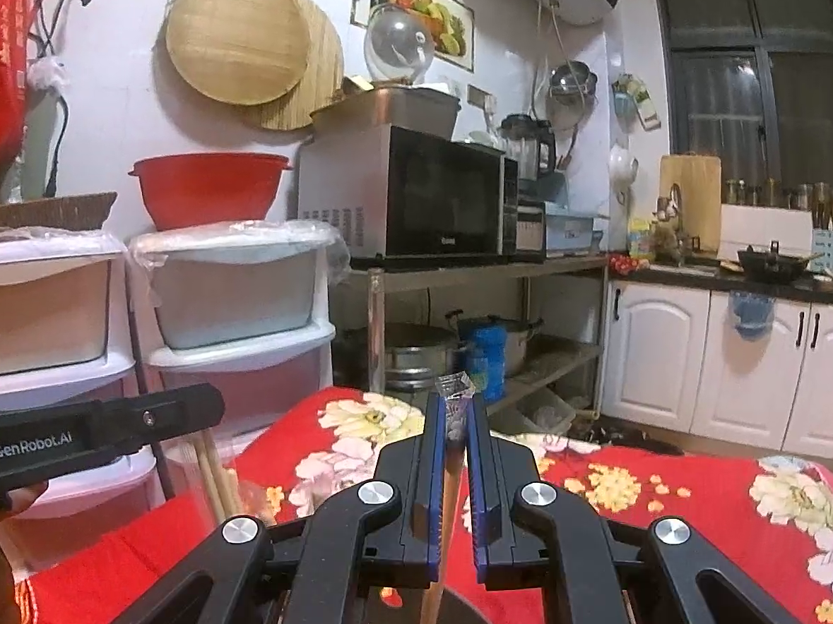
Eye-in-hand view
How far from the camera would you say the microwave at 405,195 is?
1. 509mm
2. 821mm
2.
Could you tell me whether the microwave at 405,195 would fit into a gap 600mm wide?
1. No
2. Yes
2.
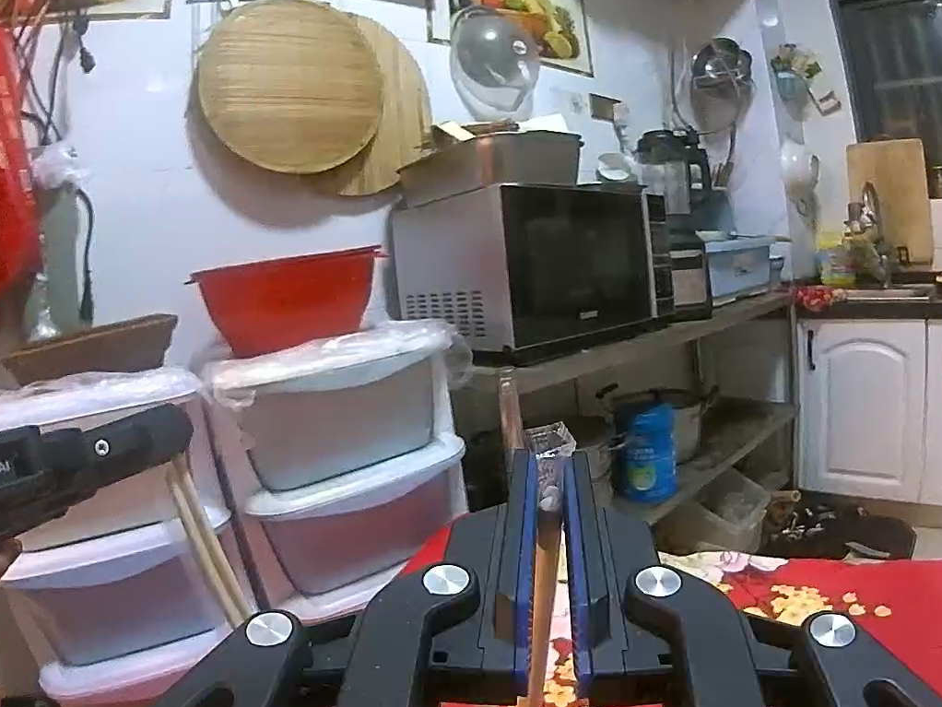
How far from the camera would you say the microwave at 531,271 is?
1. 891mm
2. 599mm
1.
